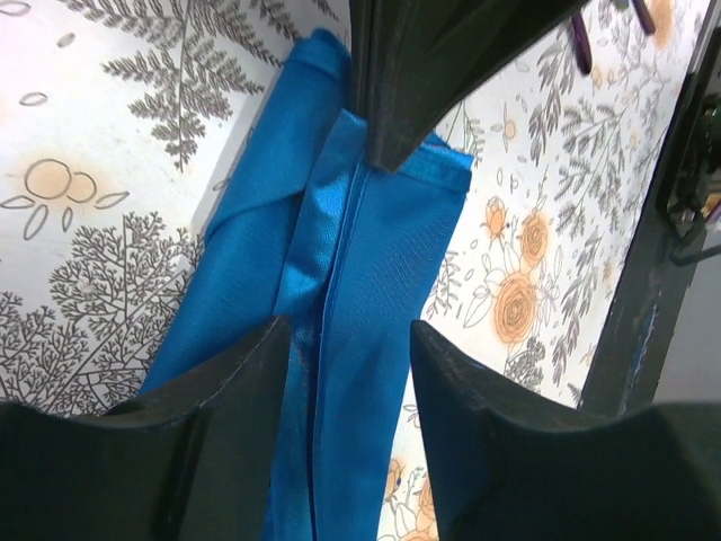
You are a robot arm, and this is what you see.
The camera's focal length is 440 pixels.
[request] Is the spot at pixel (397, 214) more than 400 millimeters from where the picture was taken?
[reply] No.
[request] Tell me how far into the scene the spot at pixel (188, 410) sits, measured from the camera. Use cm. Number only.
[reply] 7.1
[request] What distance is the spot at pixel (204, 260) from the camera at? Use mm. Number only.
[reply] 138
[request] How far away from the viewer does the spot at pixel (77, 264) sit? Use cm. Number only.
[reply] 12.3
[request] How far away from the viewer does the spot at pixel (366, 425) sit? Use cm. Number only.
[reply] 17.3
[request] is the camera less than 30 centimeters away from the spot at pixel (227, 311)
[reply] Yes.
